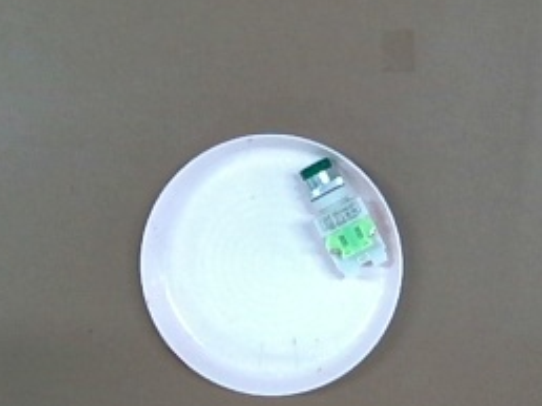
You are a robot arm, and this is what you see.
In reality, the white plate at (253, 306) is 7.3 in wide.
